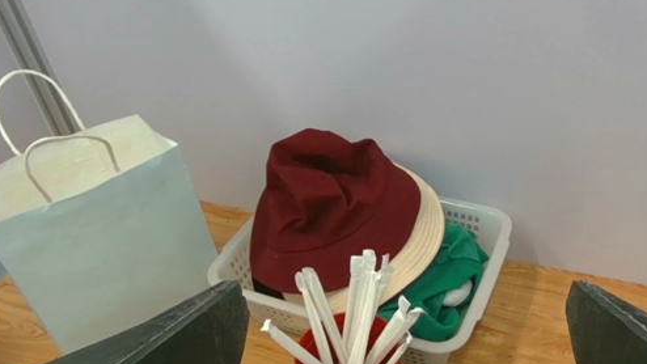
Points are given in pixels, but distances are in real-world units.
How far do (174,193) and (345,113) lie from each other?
0.258 metres

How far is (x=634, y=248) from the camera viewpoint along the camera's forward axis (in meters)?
0.718

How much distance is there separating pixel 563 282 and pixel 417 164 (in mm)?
274

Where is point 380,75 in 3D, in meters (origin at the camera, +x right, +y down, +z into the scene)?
(0.077, -0.139, 0.752)

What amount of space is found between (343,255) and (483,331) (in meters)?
0.232

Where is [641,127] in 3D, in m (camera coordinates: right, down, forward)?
(0.376, -0.066, 0.627)

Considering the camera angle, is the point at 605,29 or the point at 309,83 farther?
the point at 309,83

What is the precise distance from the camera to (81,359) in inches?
3.88

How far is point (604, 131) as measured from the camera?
0.650m

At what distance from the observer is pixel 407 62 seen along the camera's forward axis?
0.722 m

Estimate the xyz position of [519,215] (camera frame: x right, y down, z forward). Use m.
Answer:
(0.280, 0.047, 0.775)

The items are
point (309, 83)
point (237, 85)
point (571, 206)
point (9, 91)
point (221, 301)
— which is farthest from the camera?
point (9, 91)

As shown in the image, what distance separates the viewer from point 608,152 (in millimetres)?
663

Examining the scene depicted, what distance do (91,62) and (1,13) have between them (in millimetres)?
140

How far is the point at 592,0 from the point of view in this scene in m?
0.582

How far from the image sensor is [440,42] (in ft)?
2.254

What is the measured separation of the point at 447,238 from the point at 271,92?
33.7 centimetres

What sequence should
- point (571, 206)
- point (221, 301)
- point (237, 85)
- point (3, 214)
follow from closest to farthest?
point (221, 301) → point (3, 214) → point (571, 206) → point (237, 85)

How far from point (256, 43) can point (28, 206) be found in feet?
1.172

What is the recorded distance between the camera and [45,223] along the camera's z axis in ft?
2.036

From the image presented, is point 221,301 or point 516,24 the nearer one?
point 221,301

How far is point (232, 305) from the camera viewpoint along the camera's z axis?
0.467ft

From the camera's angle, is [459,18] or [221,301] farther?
[459,18]
